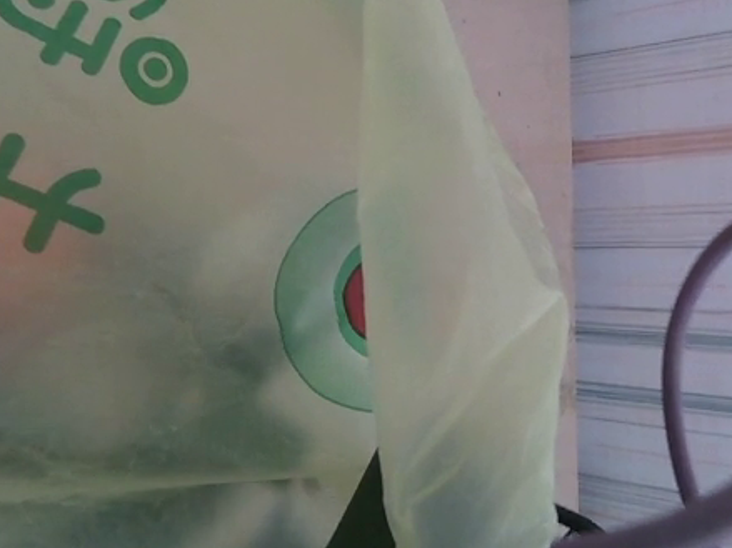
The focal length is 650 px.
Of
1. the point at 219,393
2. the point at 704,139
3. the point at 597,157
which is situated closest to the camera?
the point at 219,393

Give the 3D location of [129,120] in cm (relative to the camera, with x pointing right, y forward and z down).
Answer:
(-9.4, 26.2, -6.2)

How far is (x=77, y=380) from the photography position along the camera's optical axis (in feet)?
0.827

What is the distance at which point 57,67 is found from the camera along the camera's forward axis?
0.245 m

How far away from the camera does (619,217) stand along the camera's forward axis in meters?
0.757

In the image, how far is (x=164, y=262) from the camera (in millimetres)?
274

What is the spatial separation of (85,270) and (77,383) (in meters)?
0.042

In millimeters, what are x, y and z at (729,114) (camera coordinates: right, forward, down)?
(400, 675, -175)

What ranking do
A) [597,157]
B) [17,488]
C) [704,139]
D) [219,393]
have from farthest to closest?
[597,157], [704,139], [219,393], [17,488]

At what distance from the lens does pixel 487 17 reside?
55.3cm

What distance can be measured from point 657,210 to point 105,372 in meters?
0.653

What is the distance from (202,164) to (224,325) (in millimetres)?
70

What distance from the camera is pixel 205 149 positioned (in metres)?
0.280

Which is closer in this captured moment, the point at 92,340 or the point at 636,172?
the point at 92,340

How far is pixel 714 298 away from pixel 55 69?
690 millimetres

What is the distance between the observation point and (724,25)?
0.668 meters

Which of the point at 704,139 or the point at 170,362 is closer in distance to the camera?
the point at 170,362

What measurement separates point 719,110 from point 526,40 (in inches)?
9.71

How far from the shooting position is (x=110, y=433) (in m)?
0.261

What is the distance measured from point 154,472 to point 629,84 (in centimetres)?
68.2

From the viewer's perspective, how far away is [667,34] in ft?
2.311

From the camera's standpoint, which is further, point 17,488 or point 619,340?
point 619,340

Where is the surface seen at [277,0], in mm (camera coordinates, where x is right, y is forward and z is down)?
(-39, 282, -121)
